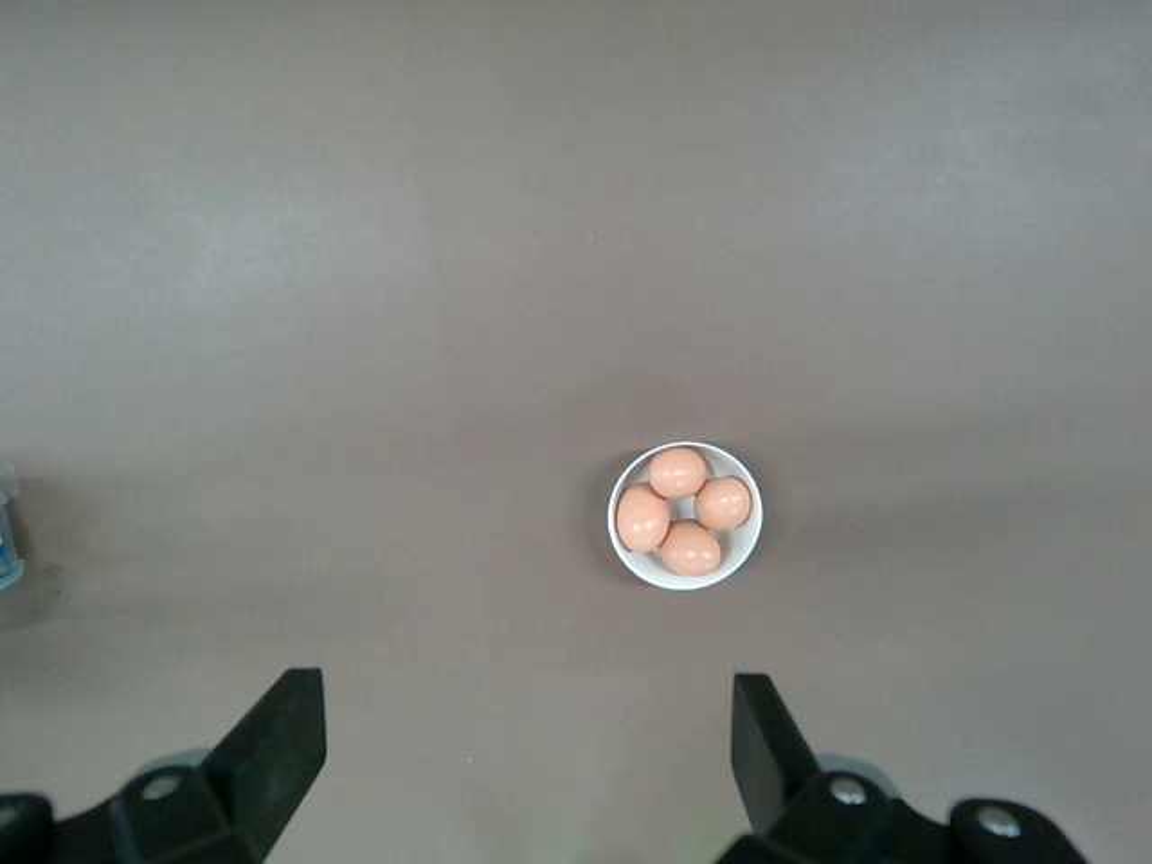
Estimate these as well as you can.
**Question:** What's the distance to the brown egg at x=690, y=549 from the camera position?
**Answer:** Around 52.8 cm

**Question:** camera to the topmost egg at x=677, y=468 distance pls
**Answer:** Around 52.8 cm

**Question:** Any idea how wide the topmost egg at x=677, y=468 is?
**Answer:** Around 4.2 cm

